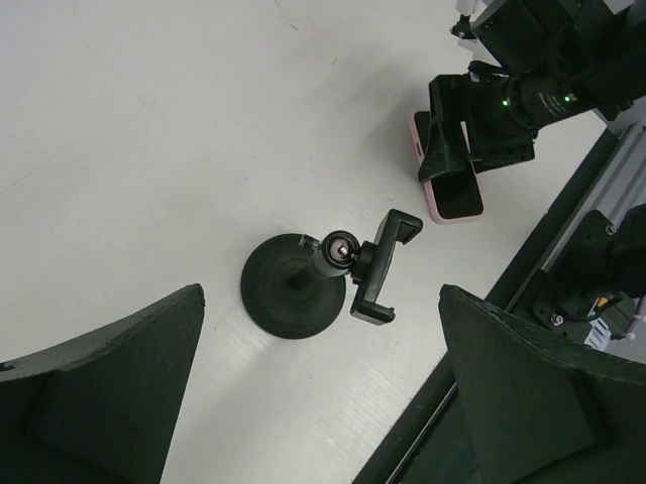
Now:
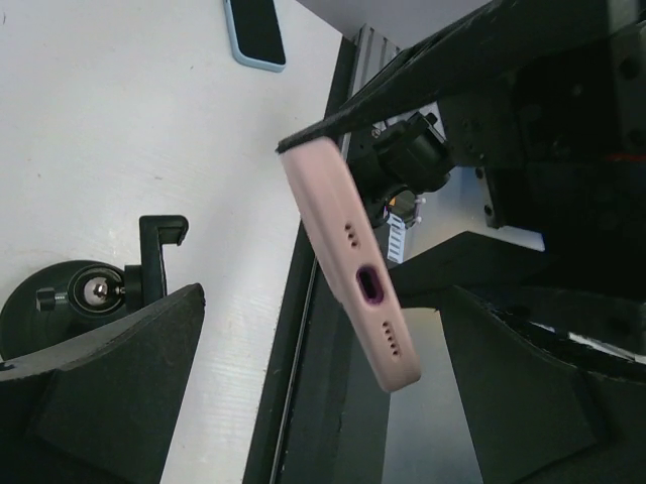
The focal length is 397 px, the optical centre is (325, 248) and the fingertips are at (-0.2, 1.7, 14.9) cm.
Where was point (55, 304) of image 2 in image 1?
[311, 247]
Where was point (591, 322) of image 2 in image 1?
out of view
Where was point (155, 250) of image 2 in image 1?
[392, 236]
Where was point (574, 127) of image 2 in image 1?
out of view
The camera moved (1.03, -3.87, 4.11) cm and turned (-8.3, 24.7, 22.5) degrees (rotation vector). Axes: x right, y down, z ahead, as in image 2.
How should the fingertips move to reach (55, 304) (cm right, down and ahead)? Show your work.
Same point in image 1: (311, 247)
Lens distortion: small
With the camera's turn undone = (311, 247) rotated by (8.3, -24.7, -22.5) degrees = (117, 229)
Shift in y = 229 - 304 = -75 px
Pixels from centre = 229 - 248 = -19 px
Depth = (focal length × move down - pixels from centre × move ahead) / shift = (397 × (-3.87) - (-19) × 4.11) / (-75) = (-1536.39 - (-78.09)) / (-75) = -1458.3 / (-75) = 19.4 cm
Right of the camera ≈ -13.4 cm
Down from the camera ≈ 2.8 cm
Offset = (right, down, depth) - fingertips = (-13.4, 2.8, 19.4) - (-0.2, 1.7, 14.9) = (-13.2, 1.1, 4.5) cm
Between the fingers? no
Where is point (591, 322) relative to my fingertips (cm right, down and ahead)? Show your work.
Same point in image 1: out of view, so can't triangulate
Depth ≈ 13.8 cm
Right of the camera ≈ 9.4 cm
Down from the camera ≈ 2.6 cm
Offset = (right, down, depth) - fingertips = (9.4, 2.6, 13.8) - (-0.2, 1.7, 14.9) = (9.6, 0.9, -1.1) cm
Between the fingers? no
